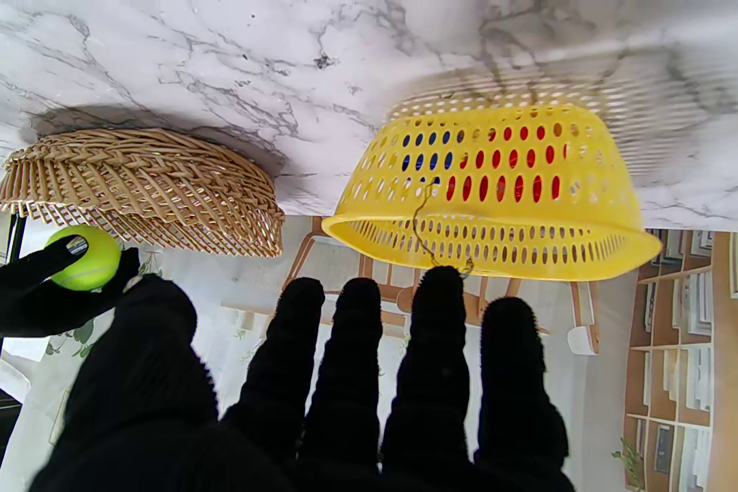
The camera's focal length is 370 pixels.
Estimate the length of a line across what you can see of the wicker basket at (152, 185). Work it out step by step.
Real size ≈ 24.2 cm
Opposite edges: (6, 162), (278, 207)
Apparent size = √((278 - 6)² + (207 - 162)²) = 276 px
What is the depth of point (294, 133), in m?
0.262
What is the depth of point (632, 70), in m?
0.150
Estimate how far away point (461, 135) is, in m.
0.180
